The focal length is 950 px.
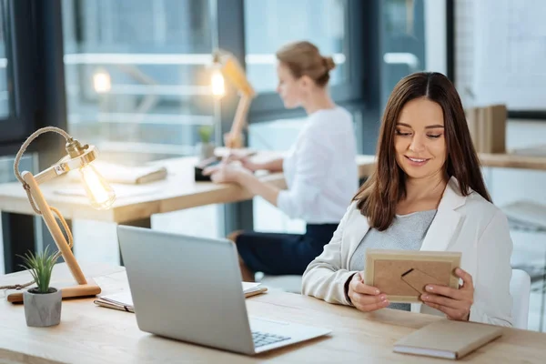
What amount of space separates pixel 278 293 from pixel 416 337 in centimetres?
54

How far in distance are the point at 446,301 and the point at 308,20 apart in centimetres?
401

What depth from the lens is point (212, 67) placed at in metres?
4.63

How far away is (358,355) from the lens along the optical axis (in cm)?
189

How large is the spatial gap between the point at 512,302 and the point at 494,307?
0.07 m

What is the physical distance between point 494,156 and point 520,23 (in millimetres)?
1146

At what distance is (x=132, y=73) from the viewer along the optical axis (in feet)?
15.8

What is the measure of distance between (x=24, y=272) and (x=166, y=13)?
254 centimetres

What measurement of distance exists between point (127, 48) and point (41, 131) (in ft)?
8.32

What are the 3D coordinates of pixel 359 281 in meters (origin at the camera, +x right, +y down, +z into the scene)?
(0.20, 0.23, 2.18)

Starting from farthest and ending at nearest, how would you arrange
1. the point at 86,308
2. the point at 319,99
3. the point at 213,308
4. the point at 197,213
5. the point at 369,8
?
the point at 369,8
the point at 197,213
the point at 319,99
the point at 86,308
the point at 213,308

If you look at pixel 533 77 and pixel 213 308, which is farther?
pixel 533 77

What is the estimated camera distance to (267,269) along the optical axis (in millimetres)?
4105

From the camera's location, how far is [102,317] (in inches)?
87.4

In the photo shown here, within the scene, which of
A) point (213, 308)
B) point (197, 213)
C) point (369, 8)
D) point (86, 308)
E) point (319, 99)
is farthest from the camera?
point (369, 8)

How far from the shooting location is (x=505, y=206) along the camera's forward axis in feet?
17.3

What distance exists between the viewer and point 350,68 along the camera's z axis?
20.6ft

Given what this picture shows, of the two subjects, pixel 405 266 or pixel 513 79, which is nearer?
pixel 405 266

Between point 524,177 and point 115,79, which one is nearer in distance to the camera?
point 115,79

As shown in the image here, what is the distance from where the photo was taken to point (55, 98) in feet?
14.2

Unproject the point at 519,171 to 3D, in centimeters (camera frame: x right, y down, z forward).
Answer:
(154, -7, 591)

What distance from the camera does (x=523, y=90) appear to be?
19.2 feet

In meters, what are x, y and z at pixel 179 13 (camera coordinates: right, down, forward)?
(-0.49, -0.89, 5.01)
